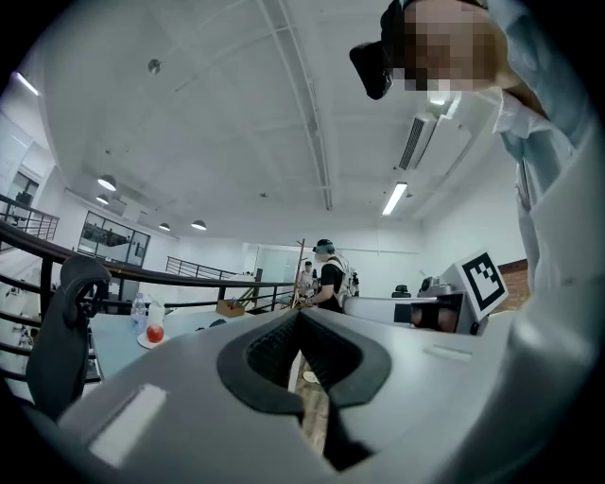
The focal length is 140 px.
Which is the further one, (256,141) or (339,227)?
(339,227)

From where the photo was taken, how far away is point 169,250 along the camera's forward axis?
575.8cm

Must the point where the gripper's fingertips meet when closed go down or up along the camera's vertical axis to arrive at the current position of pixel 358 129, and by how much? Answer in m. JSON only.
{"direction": "up", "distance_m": 1.926}

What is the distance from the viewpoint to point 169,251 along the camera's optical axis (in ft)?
18.87

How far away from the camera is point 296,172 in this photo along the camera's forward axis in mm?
3405

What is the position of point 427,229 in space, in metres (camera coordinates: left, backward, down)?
(-3.930, -3.498, -0.283)

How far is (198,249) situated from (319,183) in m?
5.73

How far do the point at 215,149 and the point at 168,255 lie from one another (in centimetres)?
618.3

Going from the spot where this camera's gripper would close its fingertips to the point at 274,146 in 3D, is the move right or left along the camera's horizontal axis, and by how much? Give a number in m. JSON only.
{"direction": "left", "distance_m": 0.527}

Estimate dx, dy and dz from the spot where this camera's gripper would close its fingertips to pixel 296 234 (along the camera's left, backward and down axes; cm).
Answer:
(10.0, -450.4, -17.0)

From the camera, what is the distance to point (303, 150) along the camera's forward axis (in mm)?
2703

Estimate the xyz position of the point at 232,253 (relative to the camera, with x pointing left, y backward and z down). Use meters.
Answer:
(2.590, -5.207, 0.595)

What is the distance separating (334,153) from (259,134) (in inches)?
60.42

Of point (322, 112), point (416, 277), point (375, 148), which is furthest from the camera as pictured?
point (416, 277)

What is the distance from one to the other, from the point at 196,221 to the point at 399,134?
5.83 m

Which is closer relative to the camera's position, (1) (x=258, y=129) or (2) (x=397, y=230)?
(1) (x=258, y=129)

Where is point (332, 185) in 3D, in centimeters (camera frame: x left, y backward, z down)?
(-83.1, -341.7, -132.8)

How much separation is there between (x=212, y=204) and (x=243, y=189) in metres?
1.88

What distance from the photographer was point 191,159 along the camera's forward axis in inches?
118.28

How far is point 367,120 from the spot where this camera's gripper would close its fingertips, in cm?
280.9

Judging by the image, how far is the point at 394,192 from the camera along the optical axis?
2.46 meters

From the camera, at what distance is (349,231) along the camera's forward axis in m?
4.28

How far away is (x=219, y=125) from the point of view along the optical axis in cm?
218.0

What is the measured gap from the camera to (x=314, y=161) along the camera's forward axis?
2687mm

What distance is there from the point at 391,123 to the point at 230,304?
3299 millimetres

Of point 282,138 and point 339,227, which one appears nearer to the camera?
point 282,138

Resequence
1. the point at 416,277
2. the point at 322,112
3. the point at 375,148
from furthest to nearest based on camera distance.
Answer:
the point at 416,277 > the point at 375,148 > the point at 322,112
